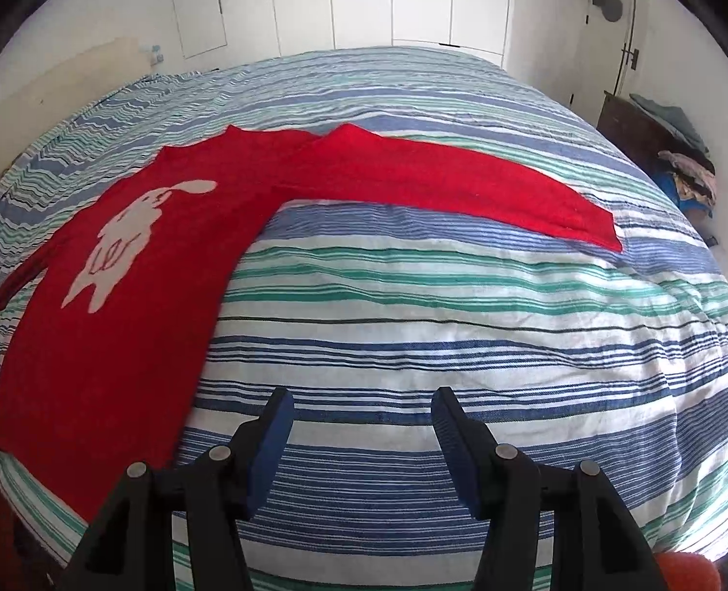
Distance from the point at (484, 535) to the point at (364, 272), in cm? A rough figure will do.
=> 16 centimeters
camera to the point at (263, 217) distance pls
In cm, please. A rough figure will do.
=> 23 centimeters
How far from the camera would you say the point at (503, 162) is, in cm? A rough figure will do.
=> 26 centimeters
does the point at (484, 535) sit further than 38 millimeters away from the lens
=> yes
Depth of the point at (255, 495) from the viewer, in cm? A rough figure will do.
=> 6 centimeters
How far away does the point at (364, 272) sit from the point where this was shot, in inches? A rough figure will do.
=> 7 inches
